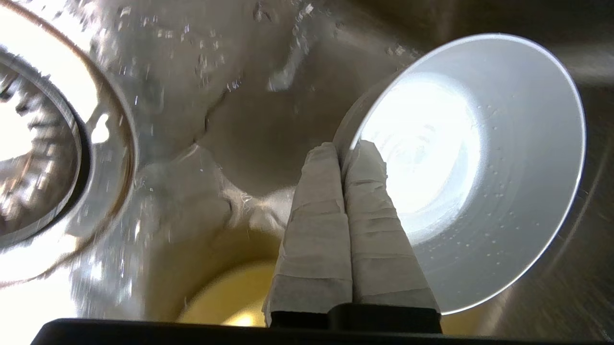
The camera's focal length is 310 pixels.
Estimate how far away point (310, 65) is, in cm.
17.9
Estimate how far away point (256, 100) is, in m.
0.17
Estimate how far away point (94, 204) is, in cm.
14.3
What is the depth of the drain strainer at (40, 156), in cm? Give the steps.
Real span ≈ 6.5 cm
Endpoints: (40, 77), (40, 229)
Apparent span = 229 - 77 = 152 px
Distance from the camera = focal length * real span / apparent span = 310 * 6.5 / 152 = 13.3 cm
